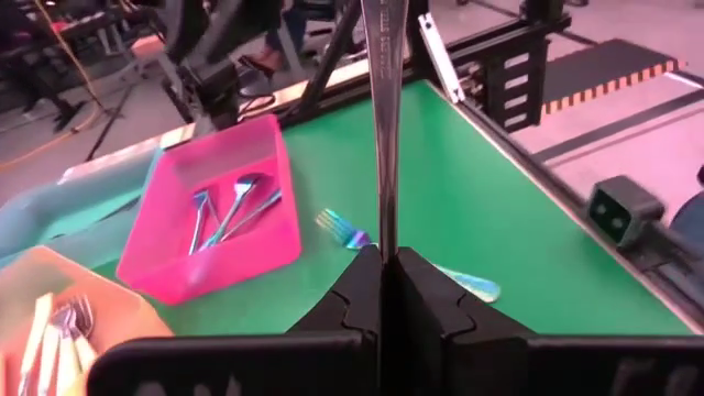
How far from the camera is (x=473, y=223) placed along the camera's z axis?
0.372 metres

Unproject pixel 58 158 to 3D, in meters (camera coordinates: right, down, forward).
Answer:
(-2.505, -0.359, 2.972)

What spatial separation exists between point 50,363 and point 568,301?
500mm

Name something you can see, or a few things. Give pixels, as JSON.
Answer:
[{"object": "fork", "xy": [384, 121]}]

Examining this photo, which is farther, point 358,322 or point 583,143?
point 583,143

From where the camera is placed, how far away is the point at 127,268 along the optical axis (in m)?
0.371

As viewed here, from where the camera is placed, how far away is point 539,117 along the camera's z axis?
2.376 feet

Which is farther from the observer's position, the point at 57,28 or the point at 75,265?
the point at 57,28

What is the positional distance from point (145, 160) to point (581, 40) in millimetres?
2645

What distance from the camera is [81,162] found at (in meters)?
2.817

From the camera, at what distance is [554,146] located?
1643 mm

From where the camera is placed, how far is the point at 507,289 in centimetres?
30.9

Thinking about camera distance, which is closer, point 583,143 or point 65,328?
point 65,328

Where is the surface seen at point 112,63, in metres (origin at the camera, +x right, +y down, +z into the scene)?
(-2.722, -1.548, 3.947)

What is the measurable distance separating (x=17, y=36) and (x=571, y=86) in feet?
14.316

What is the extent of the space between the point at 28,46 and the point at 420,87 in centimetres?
411.6

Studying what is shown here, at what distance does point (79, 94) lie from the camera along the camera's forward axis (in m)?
3.998

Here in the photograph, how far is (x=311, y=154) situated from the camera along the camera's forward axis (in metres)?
0.549
